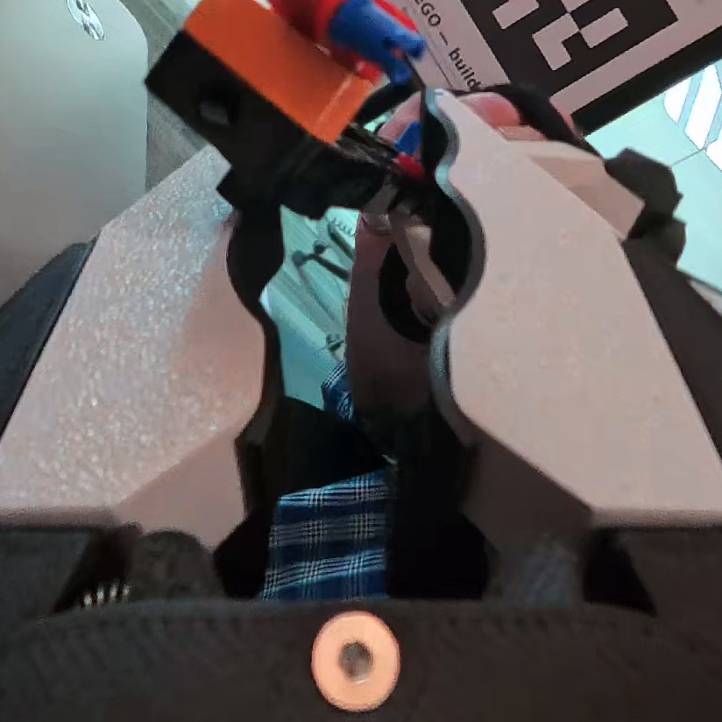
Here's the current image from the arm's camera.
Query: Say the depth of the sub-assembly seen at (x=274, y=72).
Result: 71 mm
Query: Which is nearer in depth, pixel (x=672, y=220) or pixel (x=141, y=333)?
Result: pixel (x=141, y=333)
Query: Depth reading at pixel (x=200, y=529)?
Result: 76 mm
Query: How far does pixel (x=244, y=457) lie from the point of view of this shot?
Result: 75 mm
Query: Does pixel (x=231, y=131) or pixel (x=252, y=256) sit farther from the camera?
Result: pixel (x=252, y=256)
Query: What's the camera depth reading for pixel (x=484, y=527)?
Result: 82 mm
